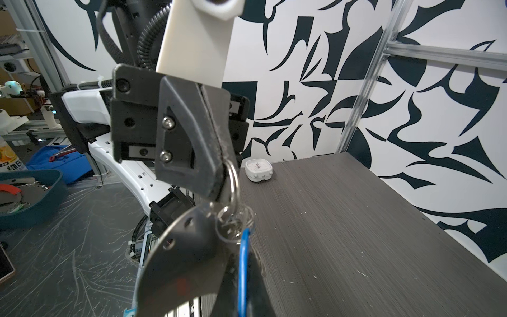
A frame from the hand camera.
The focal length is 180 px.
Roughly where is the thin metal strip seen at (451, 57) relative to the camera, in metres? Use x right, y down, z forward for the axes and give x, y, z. (0.567, -0.260, 0.481)
